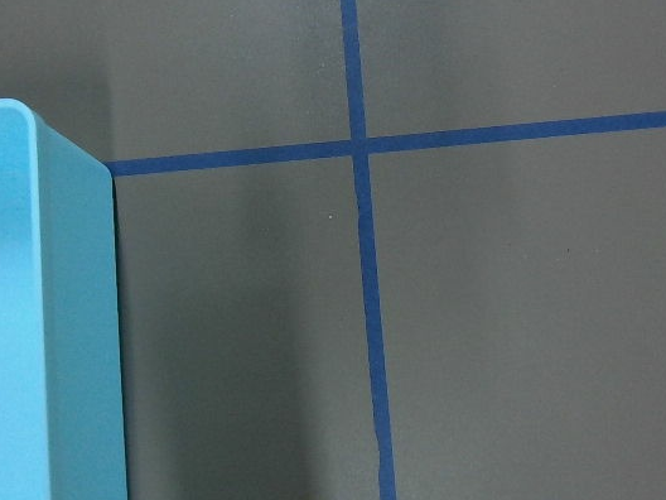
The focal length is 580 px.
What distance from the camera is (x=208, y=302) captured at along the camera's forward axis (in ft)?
1.27

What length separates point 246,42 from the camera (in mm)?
396

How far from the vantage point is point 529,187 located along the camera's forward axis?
0.38 metres

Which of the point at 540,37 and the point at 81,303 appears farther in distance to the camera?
the point at 540,37

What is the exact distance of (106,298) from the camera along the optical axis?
0.37m

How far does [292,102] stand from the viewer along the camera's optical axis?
1.283 feet

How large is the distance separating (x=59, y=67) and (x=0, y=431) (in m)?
0.24

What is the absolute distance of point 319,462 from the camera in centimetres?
37.5

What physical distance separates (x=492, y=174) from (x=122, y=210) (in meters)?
0.25

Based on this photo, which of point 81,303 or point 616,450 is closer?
point 81,303

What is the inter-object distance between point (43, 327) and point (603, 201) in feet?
1.09

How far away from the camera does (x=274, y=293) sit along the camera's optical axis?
38.4cm

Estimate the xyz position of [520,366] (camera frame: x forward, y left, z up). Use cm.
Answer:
(37.0, -12.0, -7.5)

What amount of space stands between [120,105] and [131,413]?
20.5 cm

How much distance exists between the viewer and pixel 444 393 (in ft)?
1.22

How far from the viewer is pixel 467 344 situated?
0.37 m

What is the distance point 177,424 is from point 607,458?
27.6cm

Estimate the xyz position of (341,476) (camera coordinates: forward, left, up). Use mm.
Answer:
(374, -5, -145)

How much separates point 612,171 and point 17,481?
0.44 m

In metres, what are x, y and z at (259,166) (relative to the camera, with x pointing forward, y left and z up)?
(0.390, 0.049, 0.056)
